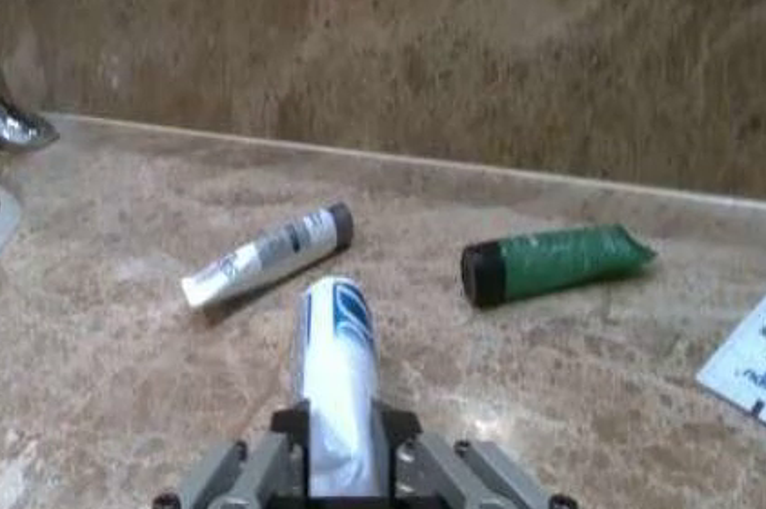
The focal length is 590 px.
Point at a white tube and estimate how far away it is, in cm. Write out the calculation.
Position in the image: (304, 240)
Edge pixels: (186, 298), (351, 218)
Apparent span = √((351 − 186)² + (298 − 218)²) = 183 px
Real span ≈ 11.3 cm
Distance from the camera = focal length × real span ÷ apparent span = 590 × 11.3 ÷ 183 = 36.4 cm
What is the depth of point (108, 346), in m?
0.353
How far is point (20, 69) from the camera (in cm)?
77.4
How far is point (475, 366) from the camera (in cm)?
29.2
